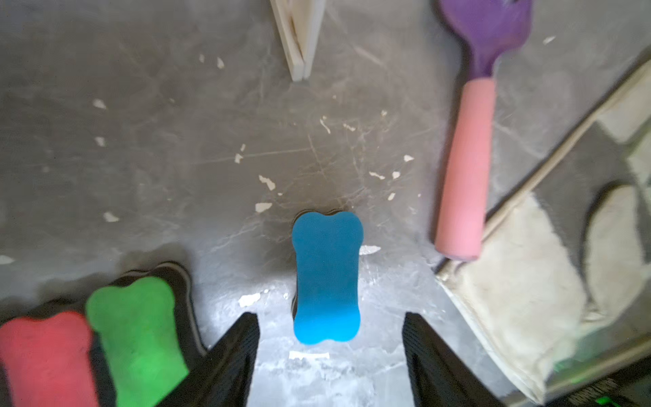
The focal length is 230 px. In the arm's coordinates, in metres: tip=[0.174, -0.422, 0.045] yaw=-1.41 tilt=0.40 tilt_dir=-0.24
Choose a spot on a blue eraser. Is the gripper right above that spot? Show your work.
Blue eraser: pixel (326, 278)
Spot straight below the gripper: (318, 288)
Offset right in the picture ≈ 0.005 m
Offset up in the picture ≈ 0.004 m
Picture right, in the arm's axes = (cos(yaw), sin(yaw)) = (cos(-1.41), sin(-1.41)) = (0.160, -0.987)
Picture up, in the arm's axes = (-sin(yaw), cos(yaw)) = (0.987, 0.160)
Move = offset right · picture right + offset up · picture up = 0.005 · (0.160, -0.987) + 0.004 · (0.987, 0.160) = (0.005, -0.004) m
New position = tip + move = (0.174, -0.422) + (0.005, -0.004) = (0.179, -0.426) m
Length of the move = √(0.005² + (-0.004)²) = 0.006 m
Lined up (within 0.02 m)? 0.006 < 0.02, so yes
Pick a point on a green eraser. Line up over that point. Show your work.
Green eraser: pixel (138, 331)
Spot straight below the gripper: (318, 288)
Offset right in the picture ≈ -0.092 m
Offset up in the picture ≈ -0.015 m
Picture right, in the arm's axes = (cos(yaw), sin(yaw)) = (cos(-1.41), sin(-1.41)) = (0.160, -0.987)
Picture up, in the arm's axes = (-sin(yaw), cos(yaw)) = (0.987, 0.160)
Move = offset right · picture right + offset up · picture up = -0.092 · (0.160, -0.987) + (-0.015) · (0.987, 0.160) = (-0.030, 0.088) m
New position = tip + move = (0.174, -0.422) + (-0.030, 0.088) = (0.144, -0.334) m
Length of the move = √((-0.030)² + 0.088²) = 0.093 m
Lined up before the move (within 0.02 m)? 0.093 ≥ 0.02, so no
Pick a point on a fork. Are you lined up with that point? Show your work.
Fork: pixel (465, 177)
Spot straight below the gripper: (318, 288)
Offset right in the picture ≈ 0.093 m
Offset up in the picture ≈ 0.057 m
Picture right, in the arm's axes = (cos(yaw), sin(yaw)) = (cos(-1.41), sin(-1.41)) = (0.160, -0.987)
Picture up, in the arm's axes = (-sin(yaw), cos(yaw)) = (0.987, 0.160)
Move = offset right · picture right + offset up · picture up = 0.093 · (0.160, -0.987) + 0.057 · (0.987, 0.160) = (0.071, -0.083) m
New position = tip + move = (0.174, -0.422) + (0.071, -0.083) = (0.245, -0.505) m
Length of the move = √(0.071² + (-0.083)²) = 0.109 m
Lined up (within 0.02 m)? 0.109 ≥ 0.02, so no
